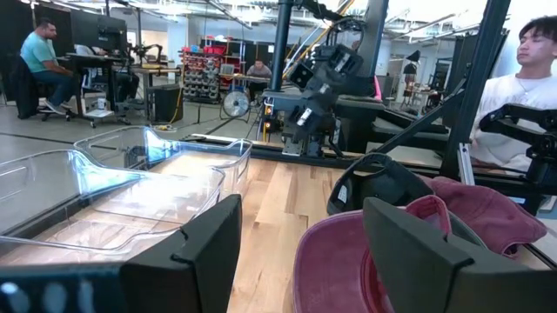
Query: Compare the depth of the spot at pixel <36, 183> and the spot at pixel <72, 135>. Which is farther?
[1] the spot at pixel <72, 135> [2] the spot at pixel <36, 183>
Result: 1
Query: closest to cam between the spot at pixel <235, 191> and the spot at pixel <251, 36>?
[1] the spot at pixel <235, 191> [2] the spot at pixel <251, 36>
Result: 1
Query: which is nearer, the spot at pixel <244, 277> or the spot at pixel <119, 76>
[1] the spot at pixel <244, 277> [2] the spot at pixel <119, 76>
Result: 1
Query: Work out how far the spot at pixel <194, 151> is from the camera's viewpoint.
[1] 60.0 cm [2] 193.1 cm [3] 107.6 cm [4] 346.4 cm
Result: 1
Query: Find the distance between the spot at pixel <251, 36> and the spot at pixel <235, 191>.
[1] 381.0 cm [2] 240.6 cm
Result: 1
